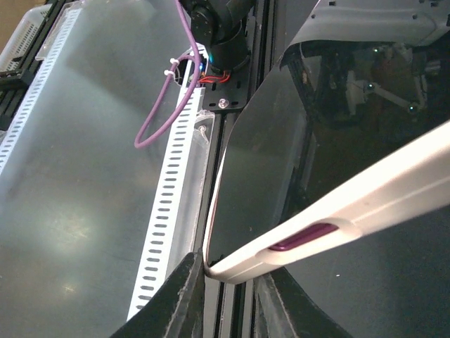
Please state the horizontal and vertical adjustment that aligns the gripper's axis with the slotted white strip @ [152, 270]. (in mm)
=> Left: 93 millimeters, down: 191 millimeters.
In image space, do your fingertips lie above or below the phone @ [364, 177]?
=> Below.
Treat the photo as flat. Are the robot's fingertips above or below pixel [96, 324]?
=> Above.
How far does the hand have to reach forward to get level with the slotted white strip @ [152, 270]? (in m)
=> 0.180 meters.
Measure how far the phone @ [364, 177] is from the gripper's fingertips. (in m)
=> 0.066 meters.
